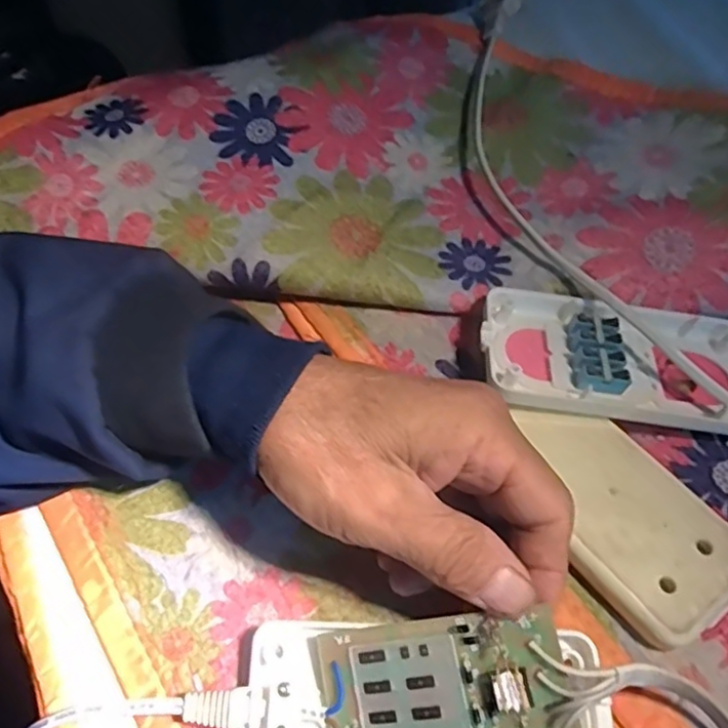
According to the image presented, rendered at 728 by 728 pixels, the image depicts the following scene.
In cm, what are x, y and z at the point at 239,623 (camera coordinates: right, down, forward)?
(-5.1, 10.7, 25.4)

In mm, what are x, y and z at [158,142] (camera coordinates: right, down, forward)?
(-110, -119, 327)

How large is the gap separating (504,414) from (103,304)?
15.0 cm

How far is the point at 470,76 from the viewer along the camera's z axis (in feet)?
1.23

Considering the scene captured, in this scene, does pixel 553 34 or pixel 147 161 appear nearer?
pixel 147 161

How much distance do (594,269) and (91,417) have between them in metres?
0.24

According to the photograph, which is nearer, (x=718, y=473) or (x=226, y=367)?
(x=226, y=367)

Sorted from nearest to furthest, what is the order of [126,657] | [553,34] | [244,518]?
1. [126,657]
2. [244,518]
3. [553,34]

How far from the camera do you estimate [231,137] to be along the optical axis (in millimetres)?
333

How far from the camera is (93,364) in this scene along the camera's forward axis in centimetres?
21.6

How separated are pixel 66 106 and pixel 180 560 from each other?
250 mm

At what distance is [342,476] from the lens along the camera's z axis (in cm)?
20.0

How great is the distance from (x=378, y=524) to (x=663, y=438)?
0.521ft

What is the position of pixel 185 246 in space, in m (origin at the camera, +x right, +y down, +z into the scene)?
(-0.088, -0.058, 0.302)

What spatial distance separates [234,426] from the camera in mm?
211

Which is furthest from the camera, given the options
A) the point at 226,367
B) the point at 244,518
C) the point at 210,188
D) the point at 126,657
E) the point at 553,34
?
the point at 553,34

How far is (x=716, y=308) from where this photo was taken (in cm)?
30.7

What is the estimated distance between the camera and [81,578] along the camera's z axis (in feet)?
0.84

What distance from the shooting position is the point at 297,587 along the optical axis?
263 mm

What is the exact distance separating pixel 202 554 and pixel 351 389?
0.11 metres

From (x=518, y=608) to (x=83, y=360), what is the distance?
171mm

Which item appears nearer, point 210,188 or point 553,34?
point 210,188

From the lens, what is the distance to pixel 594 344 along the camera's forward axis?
285 millimetres
